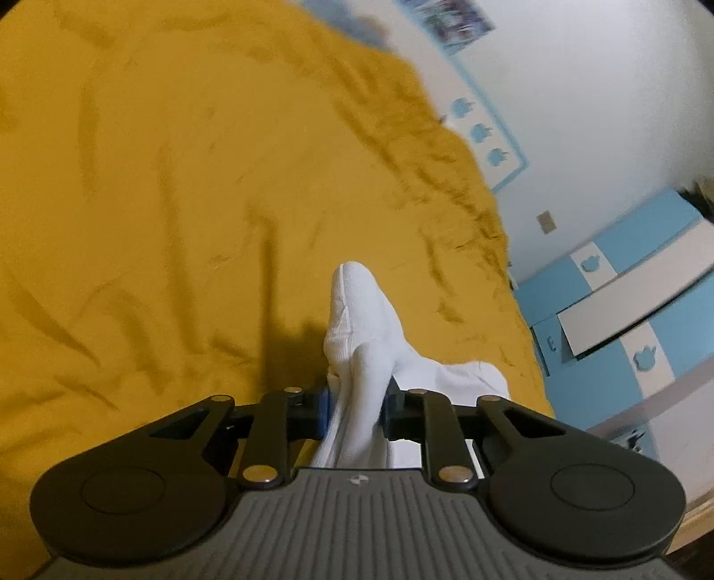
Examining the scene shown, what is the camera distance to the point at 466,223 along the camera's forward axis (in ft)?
3.136

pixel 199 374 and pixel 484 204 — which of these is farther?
pixel 484 204

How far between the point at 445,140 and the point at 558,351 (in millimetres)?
1338

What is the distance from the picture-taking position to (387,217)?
1.628ft

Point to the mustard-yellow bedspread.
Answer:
[178,178]

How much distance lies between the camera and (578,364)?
1.505m

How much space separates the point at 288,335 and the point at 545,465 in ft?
0.596

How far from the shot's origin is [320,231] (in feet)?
1.041

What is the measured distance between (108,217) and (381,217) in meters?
0.386

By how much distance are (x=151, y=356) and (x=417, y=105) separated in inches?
47.90

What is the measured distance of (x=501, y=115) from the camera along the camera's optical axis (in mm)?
1436

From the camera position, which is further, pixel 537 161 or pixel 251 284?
pixel 537 161

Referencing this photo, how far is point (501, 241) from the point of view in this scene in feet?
4.569

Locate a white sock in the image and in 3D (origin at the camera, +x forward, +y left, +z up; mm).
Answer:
(361, 321), at (160, -2, -11)

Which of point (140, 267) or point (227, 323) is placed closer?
point (140, 267)

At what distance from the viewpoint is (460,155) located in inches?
46.69

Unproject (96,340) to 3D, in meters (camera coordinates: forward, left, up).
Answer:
(0.112, 0.114, -0.018)

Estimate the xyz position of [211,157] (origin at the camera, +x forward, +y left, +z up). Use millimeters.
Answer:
(236, 119, 117)

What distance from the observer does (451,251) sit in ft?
2.275
